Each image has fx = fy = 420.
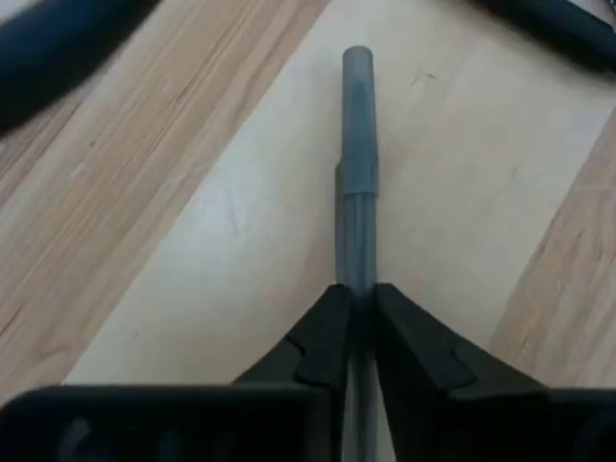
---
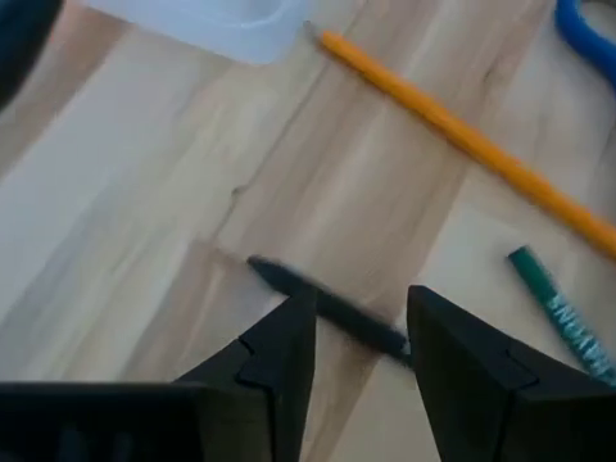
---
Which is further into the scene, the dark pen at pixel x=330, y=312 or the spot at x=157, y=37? spot at x=157, y=37
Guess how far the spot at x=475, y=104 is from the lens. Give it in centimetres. 17.4
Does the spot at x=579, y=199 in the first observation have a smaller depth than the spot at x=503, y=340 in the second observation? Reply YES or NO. NO
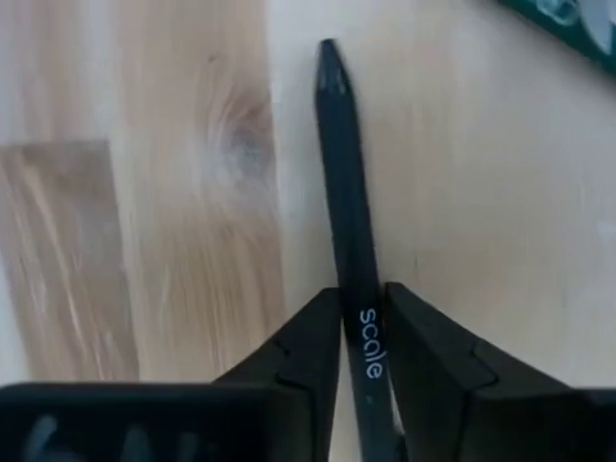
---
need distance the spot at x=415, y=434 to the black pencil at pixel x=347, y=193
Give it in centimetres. 5.0
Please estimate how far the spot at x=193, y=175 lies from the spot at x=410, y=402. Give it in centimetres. 6.6
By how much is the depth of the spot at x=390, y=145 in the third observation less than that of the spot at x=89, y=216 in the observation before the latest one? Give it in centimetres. 8.8
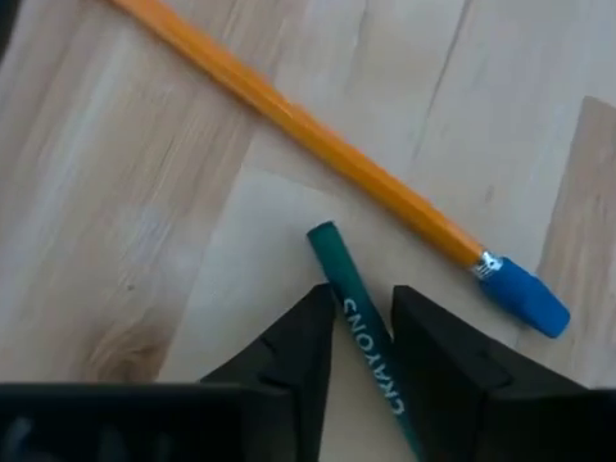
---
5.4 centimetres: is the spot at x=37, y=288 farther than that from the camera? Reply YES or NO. YES
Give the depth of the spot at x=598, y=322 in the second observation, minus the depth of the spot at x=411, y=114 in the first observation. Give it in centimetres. 3.7
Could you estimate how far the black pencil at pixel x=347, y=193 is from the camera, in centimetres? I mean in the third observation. 8.7
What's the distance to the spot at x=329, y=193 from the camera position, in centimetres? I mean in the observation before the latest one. 8.8
